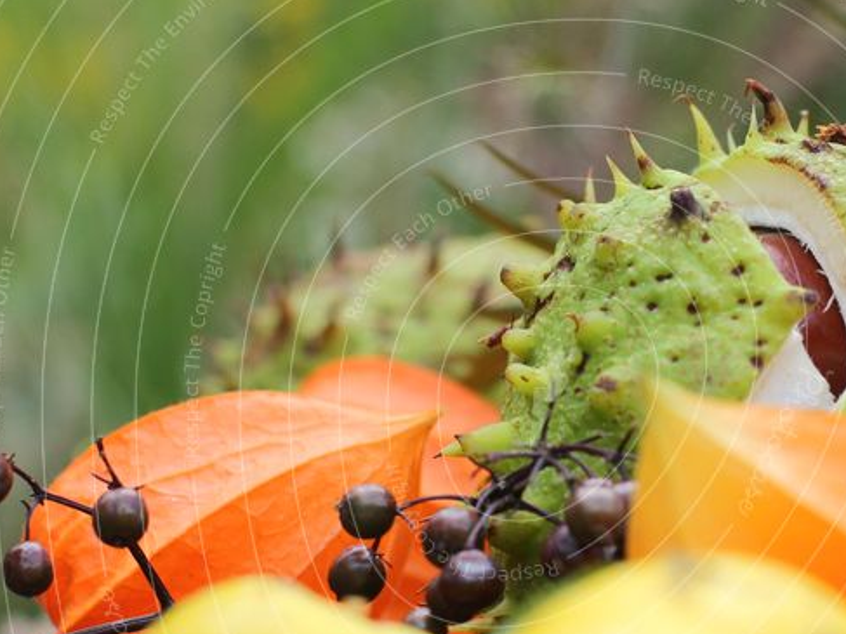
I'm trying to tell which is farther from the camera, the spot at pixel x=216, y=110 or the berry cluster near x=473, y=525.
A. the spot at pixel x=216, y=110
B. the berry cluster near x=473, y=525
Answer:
A. the spot at pixel x=216, y=110
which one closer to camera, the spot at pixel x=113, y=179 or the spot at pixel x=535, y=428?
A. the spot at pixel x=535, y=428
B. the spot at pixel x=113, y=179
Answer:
A. the spot at pixel x=535, y=428
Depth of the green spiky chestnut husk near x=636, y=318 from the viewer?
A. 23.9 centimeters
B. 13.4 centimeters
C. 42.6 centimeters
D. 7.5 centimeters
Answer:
A. 23.9 centimeters
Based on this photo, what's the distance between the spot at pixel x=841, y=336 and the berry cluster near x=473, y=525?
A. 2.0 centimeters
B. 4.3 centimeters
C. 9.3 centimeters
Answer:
B. 4.3 centimeters
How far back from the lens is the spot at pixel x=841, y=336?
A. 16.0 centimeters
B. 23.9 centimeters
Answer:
B. 23.9 centimeters
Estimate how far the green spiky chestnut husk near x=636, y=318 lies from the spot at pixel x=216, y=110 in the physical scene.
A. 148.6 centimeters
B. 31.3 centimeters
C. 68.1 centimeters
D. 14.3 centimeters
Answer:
D. 14.3 centimeters
